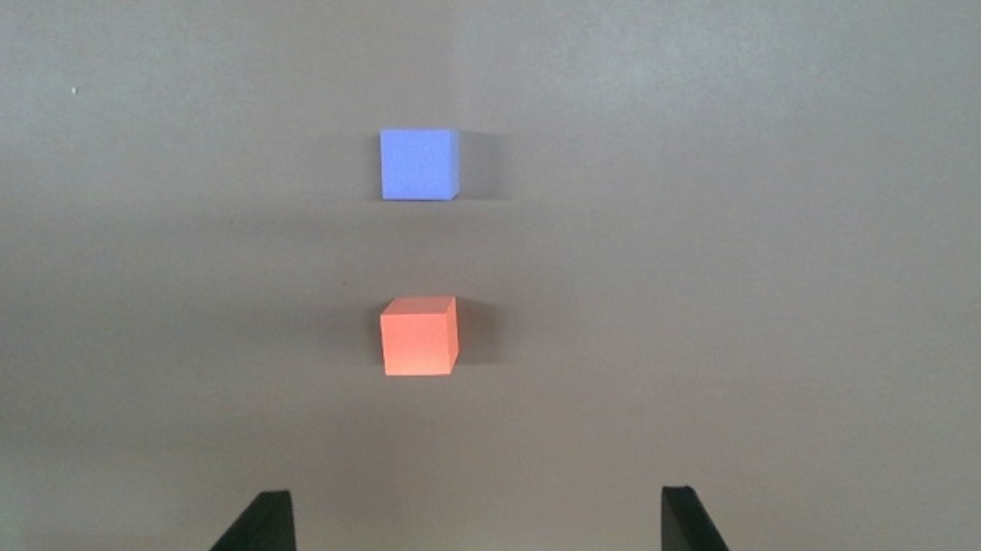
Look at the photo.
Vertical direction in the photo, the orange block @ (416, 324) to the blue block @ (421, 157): up.
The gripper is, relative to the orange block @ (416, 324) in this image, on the right.
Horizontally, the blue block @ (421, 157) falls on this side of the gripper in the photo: left
